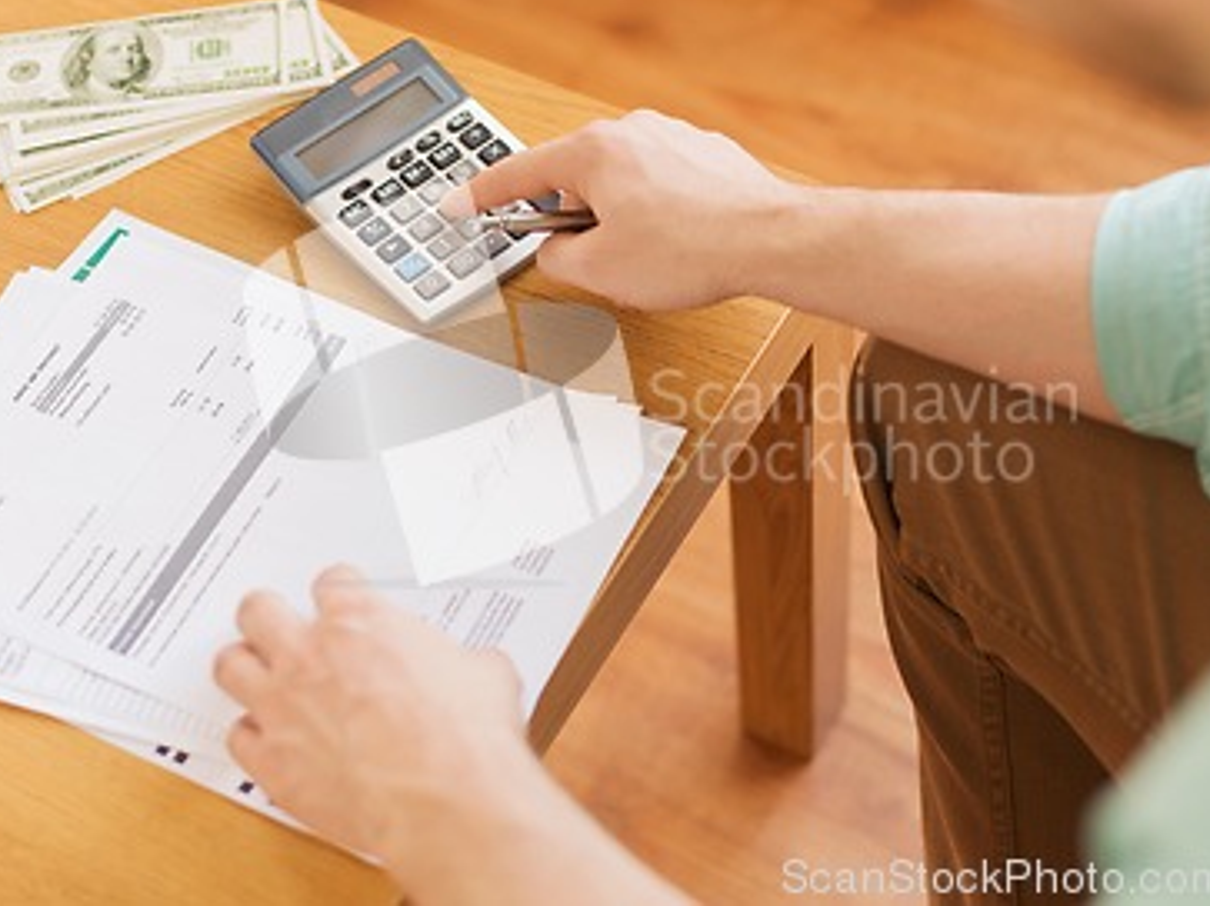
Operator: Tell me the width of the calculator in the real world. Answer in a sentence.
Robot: That'd be about 0.09 meters.
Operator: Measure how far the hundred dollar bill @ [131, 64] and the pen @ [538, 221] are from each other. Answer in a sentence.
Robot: My estimate is 0.23 meters.
